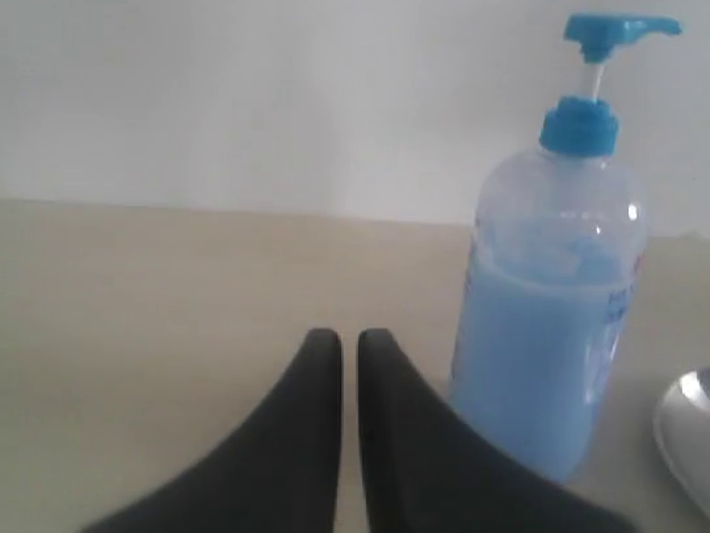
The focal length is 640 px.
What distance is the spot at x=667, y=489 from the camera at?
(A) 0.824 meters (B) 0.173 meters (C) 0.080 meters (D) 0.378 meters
D
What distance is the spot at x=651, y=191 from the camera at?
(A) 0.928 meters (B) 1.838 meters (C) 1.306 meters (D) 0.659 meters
D
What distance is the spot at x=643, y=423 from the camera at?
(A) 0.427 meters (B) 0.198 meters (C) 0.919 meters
A
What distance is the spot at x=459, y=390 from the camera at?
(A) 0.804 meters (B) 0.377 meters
B
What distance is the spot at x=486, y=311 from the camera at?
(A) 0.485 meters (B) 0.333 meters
B
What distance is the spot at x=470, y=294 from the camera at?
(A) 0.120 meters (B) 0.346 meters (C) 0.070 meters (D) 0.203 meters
B
